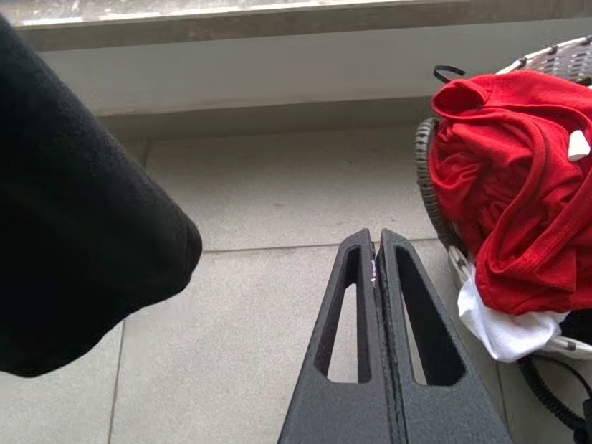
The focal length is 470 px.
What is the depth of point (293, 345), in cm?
75.4
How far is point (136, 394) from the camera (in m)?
0.74
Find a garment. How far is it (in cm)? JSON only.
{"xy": [533, 194], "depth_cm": 36.9}
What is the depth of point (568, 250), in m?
0.38
